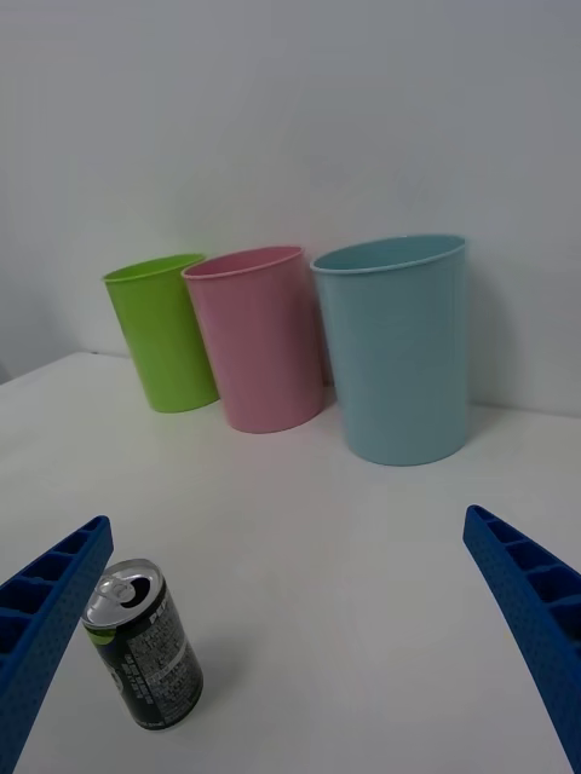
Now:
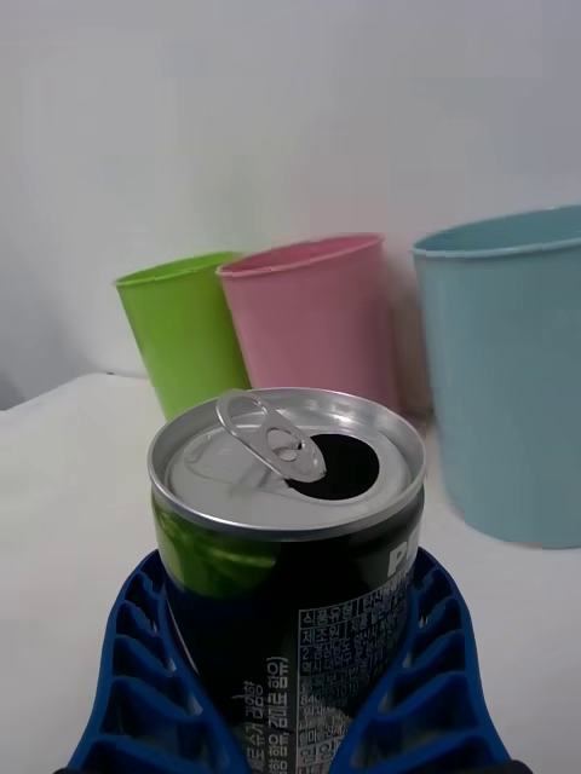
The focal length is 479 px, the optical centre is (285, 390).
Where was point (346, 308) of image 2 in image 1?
[275, 304]
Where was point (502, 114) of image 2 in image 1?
[384, 169]
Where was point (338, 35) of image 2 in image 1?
[272, 101]
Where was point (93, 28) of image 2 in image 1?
[85, 70]
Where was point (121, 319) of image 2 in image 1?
[105, 306]
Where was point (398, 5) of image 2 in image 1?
[313, 87]
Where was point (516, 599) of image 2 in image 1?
[374, 498]
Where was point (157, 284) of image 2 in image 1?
[137, 282]
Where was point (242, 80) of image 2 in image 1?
[204, 124]
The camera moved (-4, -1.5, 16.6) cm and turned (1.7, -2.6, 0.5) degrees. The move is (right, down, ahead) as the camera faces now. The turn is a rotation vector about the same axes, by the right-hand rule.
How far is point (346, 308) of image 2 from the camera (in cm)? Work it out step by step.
Match in image 1: (275, 304)
Lens distortion: small
Corrected for the turn = (275, 304) rotated by (-1.7, 2.6, -0.5) degrees = (296, 319)
Shift in x = 296 - 346 = -50 px
Pixels from centre = 296 - 285 = 11 px
Depth = (focal length * move right - pixels from centre * move ahead) / shift = (479 * (-4) - 11 * 16.6) / (-50) = (-1916 - 182.6) / (-50) = -2098.6 / (-50) = 42.0 cm
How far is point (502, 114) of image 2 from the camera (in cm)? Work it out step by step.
Match in image 1: (384, 169)
Lens distortion: too large to triangulate
Depth: about 38.3 cm
